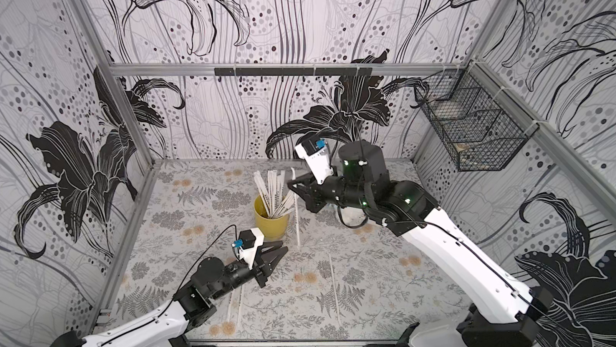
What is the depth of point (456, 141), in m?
0.86
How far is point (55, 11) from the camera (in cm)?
72.5
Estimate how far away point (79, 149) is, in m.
0.82
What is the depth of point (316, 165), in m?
0.56
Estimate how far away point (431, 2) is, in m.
0.81
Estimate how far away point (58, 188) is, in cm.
74.0
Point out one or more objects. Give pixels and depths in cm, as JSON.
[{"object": "black wire basket", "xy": [476, 119], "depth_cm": 91.1}, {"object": "black hook rail", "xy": [217, 71], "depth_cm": 92.1}, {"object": "horizontal aluminium back bar", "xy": [287, 69], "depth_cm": 95.1}]
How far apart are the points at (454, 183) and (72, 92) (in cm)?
128.6
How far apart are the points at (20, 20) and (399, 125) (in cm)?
121.2
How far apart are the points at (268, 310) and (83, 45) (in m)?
0.96
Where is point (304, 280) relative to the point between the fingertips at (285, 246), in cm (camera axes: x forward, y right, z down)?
20.0, 7.2, 15.3
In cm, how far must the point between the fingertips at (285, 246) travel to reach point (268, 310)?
27.0
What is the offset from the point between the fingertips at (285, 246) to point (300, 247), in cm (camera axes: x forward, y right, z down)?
27.1, 6.6, 6.1
